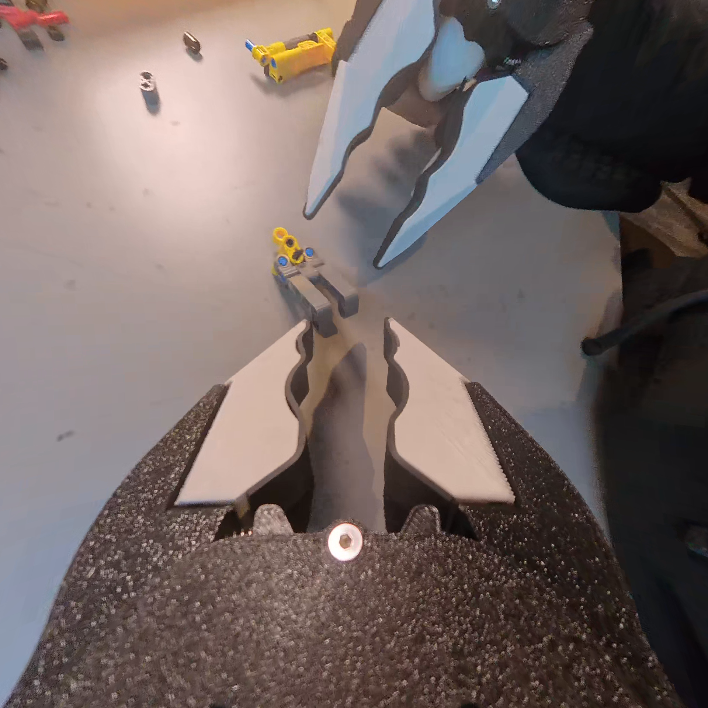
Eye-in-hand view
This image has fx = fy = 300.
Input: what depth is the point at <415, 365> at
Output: around 103mm
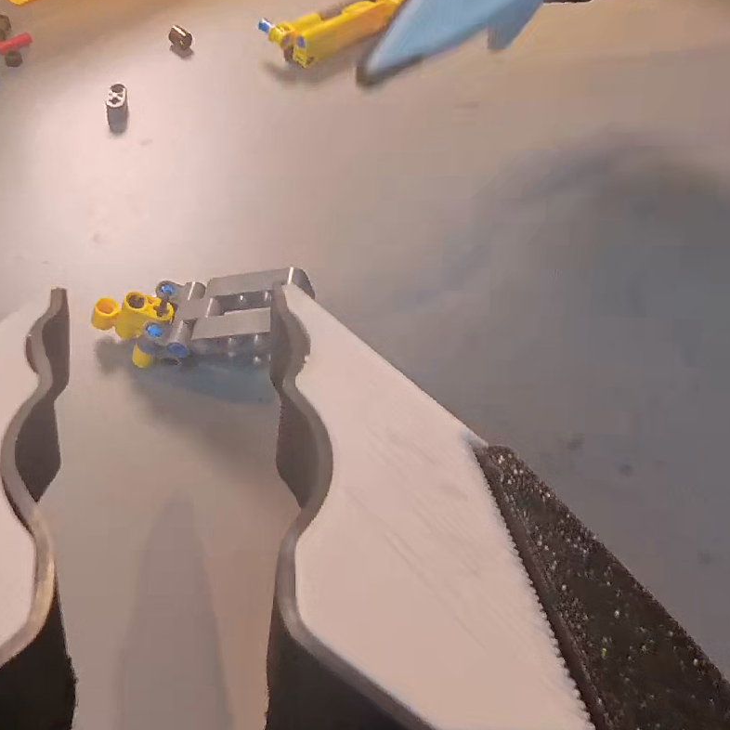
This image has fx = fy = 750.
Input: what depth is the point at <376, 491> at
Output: around 91mm
